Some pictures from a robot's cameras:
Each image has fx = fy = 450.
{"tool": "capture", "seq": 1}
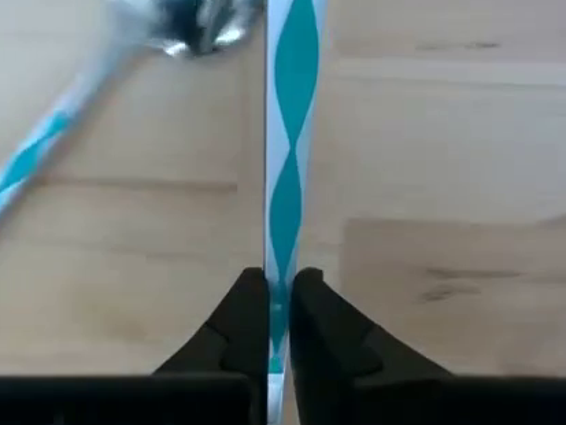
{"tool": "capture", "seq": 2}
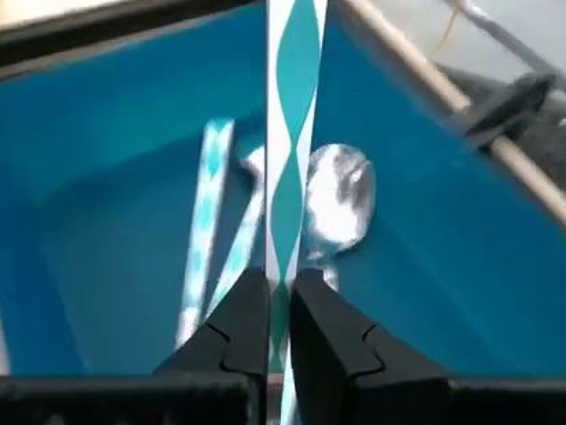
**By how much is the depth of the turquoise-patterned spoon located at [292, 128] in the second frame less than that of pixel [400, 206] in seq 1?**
1.4 in

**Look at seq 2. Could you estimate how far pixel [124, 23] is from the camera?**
13.1 in

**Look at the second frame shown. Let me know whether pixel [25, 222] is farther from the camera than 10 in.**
No

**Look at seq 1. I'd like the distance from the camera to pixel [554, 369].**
5.7 in

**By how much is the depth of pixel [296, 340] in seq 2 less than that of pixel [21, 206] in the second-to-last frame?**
1.2 in

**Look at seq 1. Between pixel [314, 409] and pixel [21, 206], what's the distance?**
3.9 in

